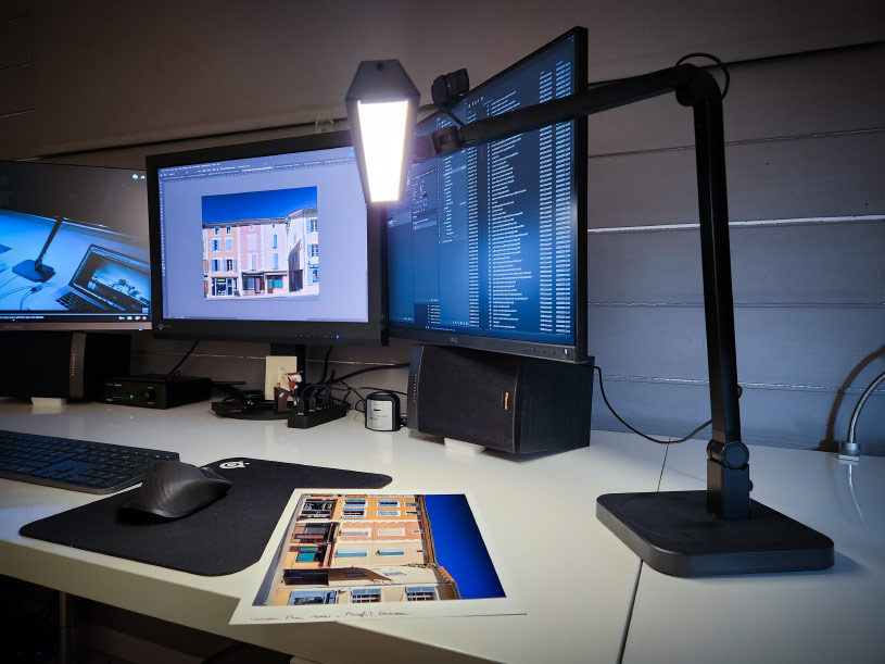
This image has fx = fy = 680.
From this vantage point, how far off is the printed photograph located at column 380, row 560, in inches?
22.2 in or so.

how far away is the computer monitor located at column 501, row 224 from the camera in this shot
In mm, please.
The camera is 825 mm from the computer monitor located at column 501, row 224.

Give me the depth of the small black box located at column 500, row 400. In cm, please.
About 85.2 cm from the camera.

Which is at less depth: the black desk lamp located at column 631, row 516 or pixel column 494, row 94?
The black desk lamp located at column 631, row 516, by the look of it.

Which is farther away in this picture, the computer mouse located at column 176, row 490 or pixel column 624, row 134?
The more distant is pixel column 624, row 134.

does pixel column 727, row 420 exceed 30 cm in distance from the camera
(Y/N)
Y

